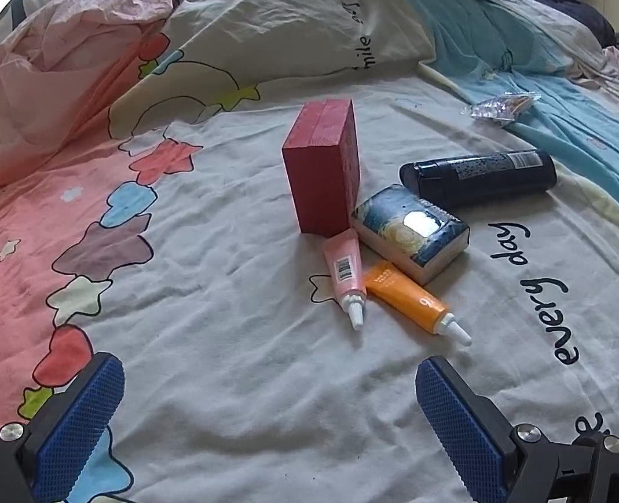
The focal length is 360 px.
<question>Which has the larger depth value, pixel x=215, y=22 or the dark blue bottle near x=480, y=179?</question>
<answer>I'd go with pixel x=215, y=22.</answer>
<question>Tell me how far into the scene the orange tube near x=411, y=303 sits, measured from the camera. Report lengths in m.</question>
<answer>Approximately 0.180 m.</answer>
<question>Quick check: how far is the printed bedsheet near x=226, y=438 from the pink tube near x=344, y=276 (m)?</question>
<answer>I'd say 0.105 m.</answer>
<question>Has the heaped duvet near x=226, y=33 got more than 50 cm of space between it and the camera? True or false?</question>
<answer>False</answer>
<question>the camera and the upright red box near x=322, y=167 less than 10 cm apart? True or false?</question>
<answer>False</answer>
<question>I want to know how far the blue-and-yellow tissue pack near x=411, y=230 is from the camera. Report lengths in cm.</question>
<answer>The depth is 19.8 cm.</answer>
